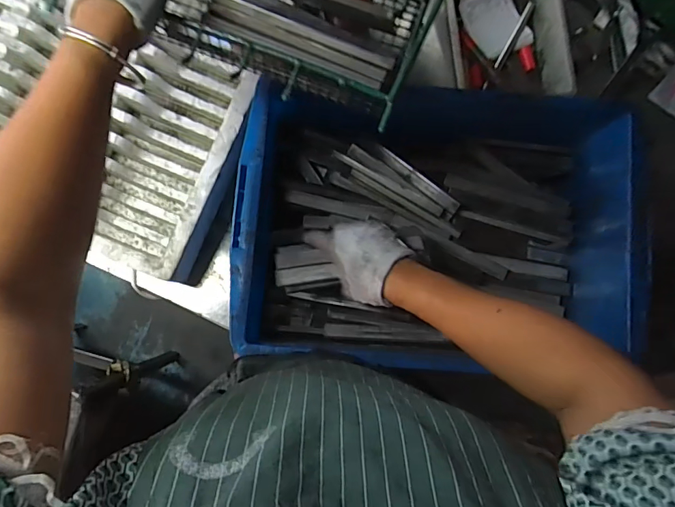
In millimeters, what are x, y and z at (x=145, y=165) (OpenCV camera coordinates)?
(-287, -131, 651)

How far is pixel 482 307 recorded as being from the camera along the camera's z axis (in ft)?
1.381

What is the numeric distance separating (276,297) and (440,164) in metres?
0.312

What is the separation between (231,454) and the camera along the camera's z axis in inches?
9.68

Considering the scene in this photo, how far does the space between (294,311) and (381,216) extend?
0.613ft

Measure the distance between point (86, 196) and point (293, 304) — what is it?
0.388m

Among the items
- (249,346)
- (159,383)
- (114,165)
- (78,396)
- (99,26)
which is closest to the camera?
(99,26)

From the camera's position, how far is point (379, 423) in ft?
0.873

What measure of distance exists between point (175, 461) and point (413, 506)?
12.8cm

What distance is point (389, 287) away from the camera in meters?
0.478

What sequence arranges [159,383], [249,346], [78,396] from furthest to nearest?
1. [159,383]
2. [78,396]
3. [249,346]

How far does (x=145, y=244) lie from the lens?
65.0 cm

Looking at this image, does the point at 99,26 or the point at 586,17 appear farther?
the point at 586,17

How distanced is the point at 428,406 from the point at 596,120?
518 mm

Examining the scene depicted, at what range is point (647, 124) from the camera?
2.511ft

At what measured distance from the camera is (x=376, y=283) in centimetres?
48.8

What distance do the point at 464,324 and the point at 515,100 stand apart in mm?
360

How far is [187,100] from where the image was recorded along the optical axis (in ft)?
2.108

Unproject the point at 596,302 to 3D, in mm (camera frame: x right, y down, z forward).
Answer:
(331, 63, 589)

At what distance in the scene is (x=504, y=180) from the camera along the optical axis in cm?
63.7

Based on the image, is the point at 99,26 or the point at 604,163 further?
the point at 604,163

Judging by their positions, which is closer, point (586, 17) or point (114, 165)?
point (114, 165)

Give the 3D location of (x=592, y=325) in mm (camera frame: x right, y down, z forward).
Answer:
(327, 94, 591)
